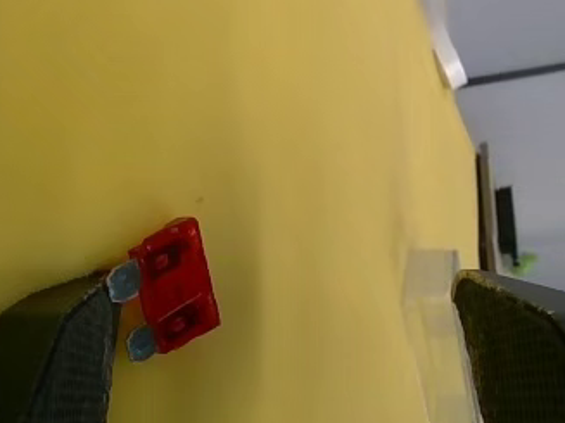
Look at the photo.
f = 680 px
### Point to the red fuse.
(177,284)

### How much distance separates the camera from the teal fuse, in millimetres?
not visible

